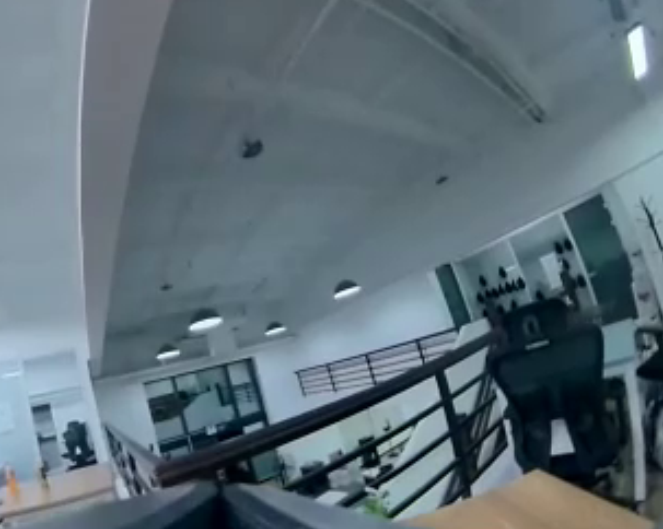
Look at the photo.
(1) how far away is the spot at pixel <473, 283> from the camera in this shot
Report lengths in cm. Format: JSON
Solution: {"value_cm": 675.9}
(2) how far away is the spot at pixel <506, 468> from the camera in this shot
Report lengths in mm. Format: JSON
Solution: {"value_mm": 1859}
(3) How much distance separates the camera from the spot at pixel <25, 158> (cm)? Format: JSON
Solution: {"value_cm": 207.3}
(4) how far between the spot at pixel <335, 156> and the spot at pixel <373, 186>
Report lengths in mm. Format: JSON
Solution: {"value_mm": 1286}
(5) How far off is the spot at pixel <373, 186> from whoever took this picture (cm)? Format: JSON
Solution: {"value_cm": 543.0}
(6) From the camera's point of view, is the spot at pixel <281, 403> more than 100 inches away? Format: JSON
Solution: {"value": true}
